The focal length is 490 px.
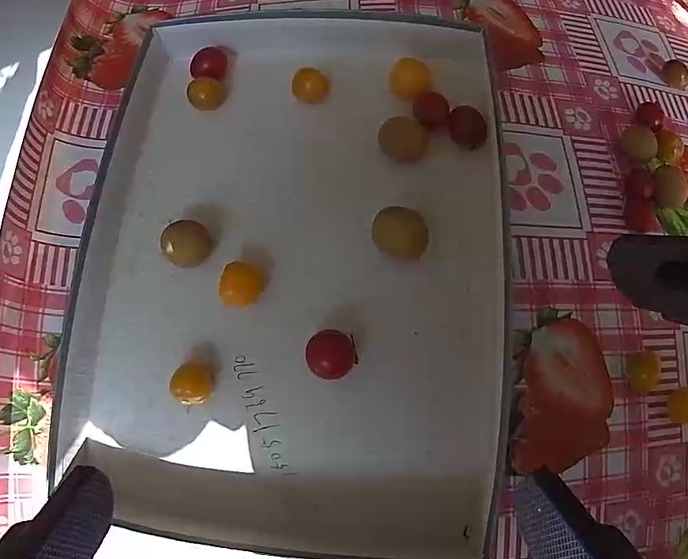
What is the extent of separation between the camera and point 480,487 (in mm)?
207

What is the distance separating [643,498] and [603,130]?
220 mm

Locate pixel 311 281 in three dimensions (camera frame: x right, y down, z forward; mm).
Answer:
(-16, 1, 243)

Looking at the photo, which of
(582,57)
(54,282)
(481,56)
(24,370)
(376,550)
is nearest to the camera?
(376,550)

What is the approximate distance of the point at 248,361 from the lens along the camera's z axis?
0.232 metres

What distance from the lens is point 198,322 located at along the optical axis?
238 mm

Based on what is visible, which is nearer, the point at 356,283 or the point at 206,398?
the point at 206,398

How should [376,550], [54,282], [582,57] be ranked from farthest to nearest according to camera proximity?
[582,57] → [54,282] → [376,550]

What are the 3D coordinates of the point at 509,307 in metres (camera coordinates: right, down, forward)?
(0.074, 0.012, 0.208)

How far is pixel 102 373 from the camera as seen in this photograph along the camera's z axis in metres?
0.232

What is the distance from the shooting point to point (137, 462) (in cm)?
21.8

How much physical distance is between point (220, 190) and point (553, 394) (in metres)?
0.207

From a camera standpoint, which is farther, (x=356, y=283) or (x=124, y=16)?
(x=124, y=16)

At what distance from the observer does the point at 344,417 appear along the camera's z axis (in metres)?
0.223

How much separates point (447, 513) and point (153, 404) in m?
0.155

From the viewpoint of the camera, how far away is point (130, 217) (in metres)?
0.258

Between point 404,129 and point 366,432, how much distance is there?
0.153 m

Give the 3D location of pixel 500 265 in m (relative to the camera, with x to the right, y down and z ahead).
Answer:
(0.073, -0.008, 0.219)

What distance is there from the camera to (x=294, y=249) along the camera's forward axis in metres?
0.248

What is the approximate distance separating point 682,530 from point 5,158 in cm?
131.8

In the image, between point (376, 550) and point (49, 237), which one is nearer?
point (376, 550)

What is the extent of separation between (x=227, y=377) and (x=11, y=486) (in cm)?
13.4

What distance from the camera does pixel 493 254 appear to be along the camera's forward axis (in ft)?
0.775
